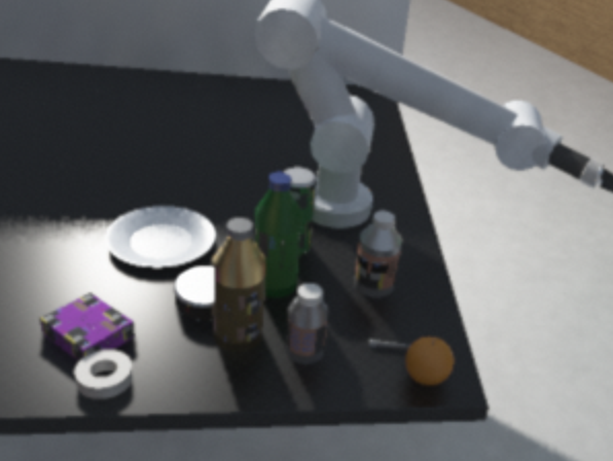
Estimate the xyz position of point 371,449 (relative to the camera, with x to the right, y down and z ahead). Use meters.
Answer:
(0.170, 0.576, 1.966)

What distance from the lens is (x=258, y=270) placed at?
96.3 centimetres

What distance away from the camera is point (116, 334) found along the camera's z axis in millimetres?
1012

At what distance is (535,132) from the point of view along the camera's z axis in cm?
125.3

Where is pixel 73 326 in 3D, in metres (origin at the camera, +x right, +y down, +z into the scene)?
(-0.290, 0.121, 1.014)

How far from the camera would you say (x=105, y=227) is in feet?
4.07

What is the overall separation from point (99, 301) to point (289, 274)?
0.25m

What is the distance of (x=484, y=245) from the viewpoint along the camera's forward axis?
2756mm

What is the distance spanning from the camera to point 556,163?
126.9 centimetres

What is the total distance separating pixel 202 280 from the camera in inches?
42.87

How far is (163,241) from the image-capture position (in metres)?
1.21

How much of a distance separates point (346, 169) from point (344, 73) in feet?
0.50

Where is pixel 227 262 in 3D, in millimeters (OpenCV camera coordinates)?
(-95, 39, 953)

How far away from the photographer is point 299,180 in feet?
3.73

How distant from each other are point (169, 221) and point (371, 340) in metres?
0.41

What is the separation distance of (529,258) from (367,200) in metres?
1.60
